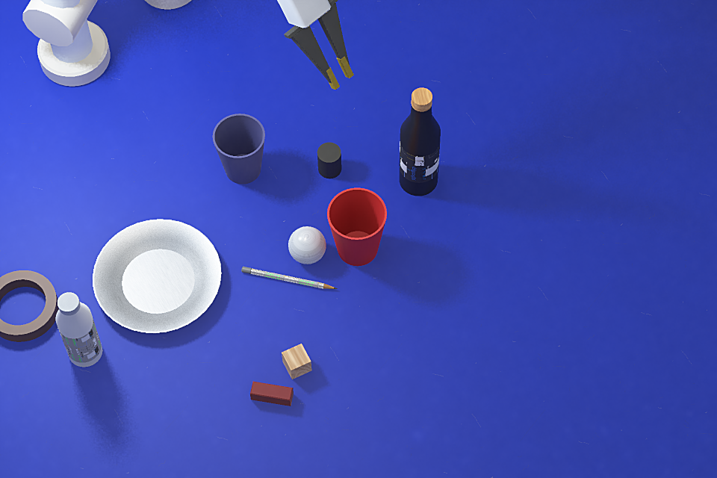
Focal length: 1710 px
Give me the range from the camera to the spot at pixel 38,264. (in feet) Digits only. 8.5
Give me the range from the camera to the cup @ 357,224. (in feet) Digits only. 8.5
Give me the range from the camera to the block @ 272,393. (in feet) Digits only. 8.0
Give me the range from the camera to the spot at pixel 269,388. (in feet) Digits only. 8.1
